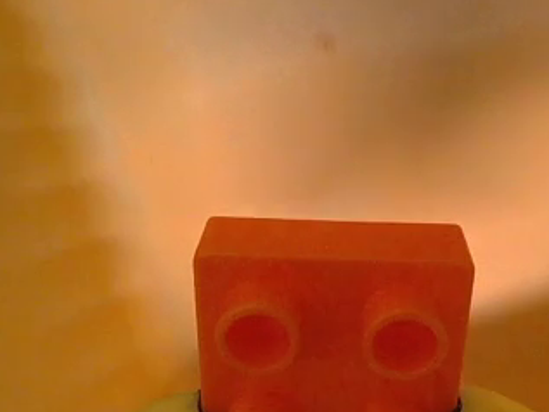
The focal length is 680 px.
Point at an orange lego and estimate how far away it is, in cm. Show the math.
Position in the image: (333, 322)
Edges: (201, 394), (455, 401)
Span in pixels = √((455 − 201)² + (401 − 394)²) = 254 px
Physical span ≈ 3.1 cm
Depth = focal length × physical span / span in pixels = 680 × 3.1 / 254 = 8.3 cm
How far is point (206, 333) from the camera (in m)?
0.079
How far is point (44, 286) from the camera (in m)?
0.149
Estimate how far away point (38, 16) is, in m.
0.166
